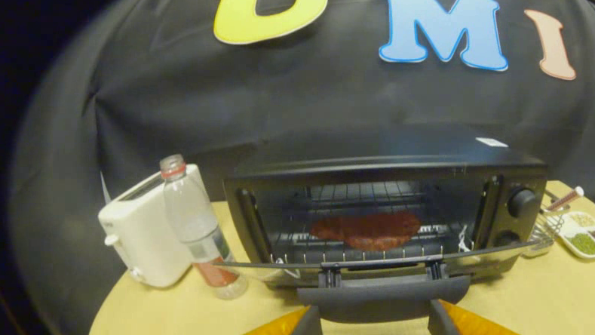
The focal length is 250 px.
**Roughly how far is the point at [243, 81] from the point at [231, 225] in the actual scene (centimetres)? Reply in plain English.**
Looks like 39.9 cm.

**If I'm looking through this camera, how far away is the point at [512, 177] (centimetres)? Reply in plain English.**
It's roughly 16.1 cm from the lens.

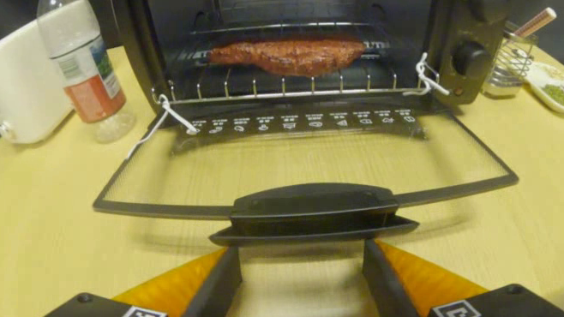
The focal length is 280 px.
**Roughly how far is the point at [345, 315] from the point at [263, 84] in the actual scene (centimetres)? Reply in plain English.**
Looks like 23.7 cm.

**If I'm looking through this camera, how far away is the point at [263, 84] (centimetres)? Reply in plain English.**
It's roughly 26.1 cm from the lens.

